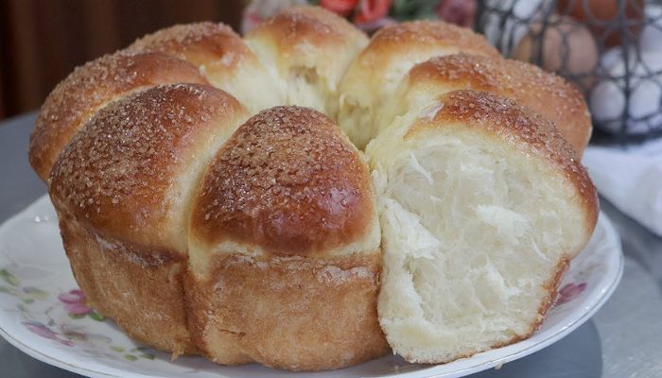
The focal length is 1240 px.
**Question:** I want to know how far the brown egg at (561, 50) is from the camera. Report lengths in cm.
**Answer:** roughly 81.4 cm

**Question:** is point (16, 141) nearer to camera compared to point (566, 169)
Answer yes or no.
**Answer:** no

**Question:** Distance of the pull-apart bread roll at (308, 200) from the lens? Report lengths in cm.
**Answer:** roughly 48.0 cm

